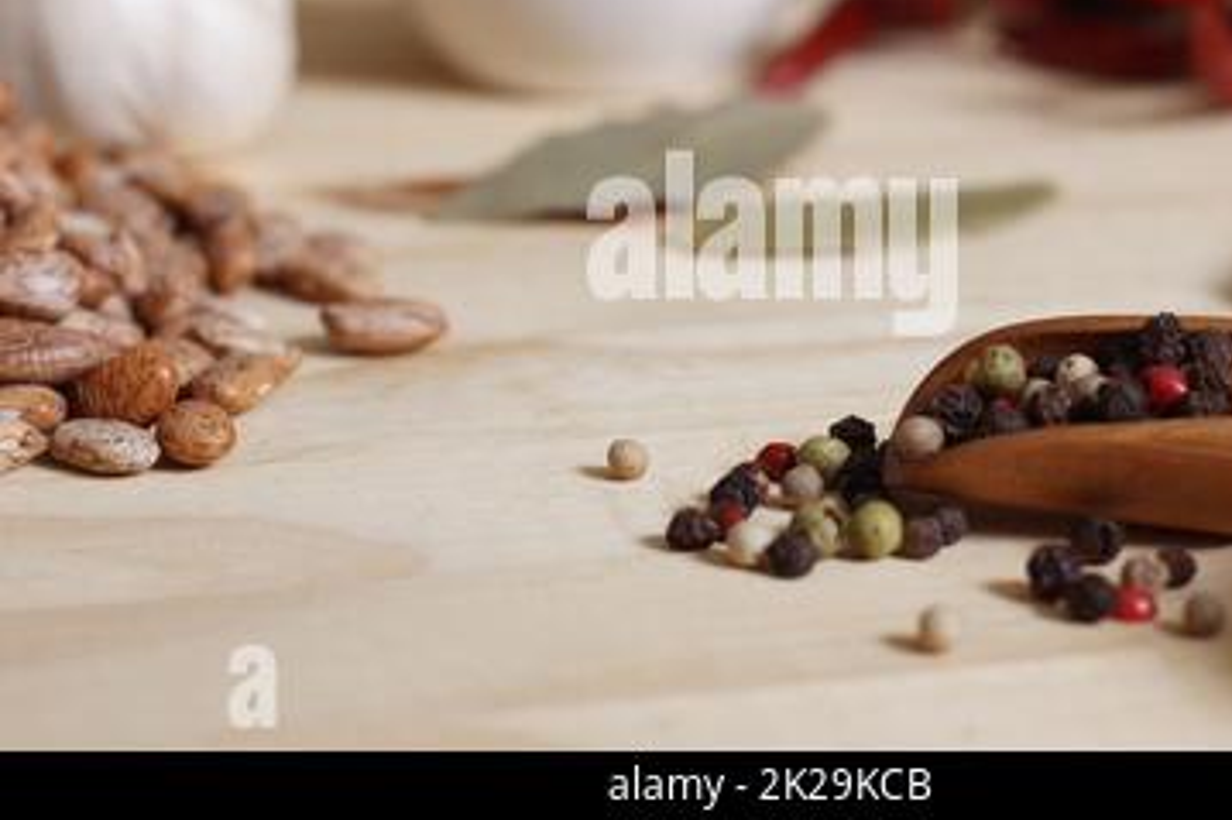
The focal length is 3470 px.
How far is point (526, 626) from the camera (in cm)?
35.1
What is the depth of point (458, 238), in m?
0.448
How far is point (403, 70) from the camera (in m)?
0.523
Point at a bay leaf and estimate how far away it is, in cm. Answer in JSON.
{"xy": [636, 156], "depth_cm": 46.0}
